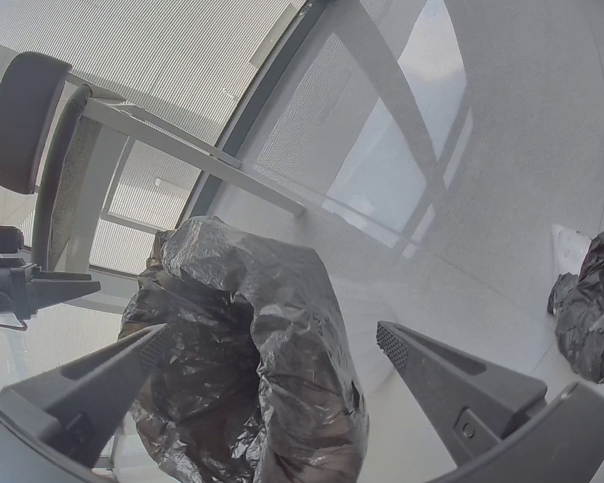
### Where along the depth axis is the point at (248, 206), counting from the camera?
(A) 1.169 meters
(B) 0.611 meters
(B) 0.611 meters

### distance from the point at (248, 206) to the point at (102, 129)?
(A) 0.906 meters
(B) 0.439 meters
(B) 0.439 meters

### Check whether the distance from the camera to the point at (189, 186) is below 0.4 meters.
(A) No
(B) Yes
(A) No

